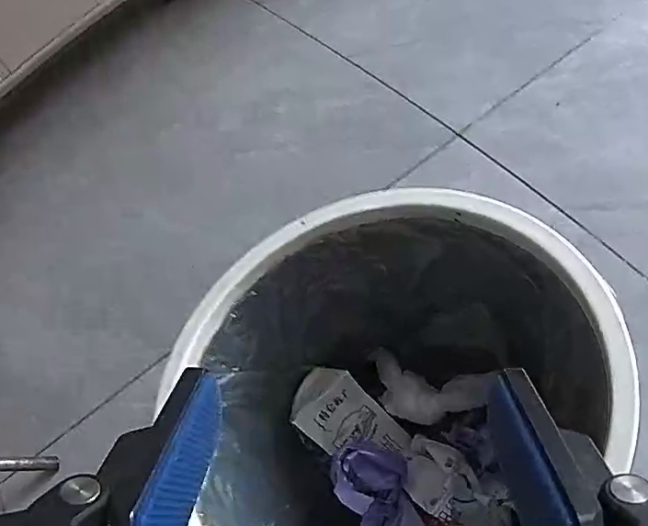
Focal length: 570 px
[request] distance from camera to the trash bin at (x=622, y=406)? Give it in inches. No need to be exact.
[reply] roughly 9 inches
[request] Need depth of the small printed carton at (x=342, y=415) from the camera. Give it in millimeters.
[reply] roughly 387 millimeters
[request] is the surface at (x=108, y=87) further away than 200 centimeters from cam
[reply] no
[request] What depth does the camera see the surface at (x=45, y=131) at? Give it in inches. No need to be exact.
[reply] roughly 46 inches
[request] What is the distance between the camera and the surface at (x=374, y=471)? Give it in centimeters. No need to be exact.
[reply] roughly 34 centimeters
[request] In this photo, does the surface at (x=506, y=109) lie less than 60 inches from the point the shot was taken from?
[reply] yes
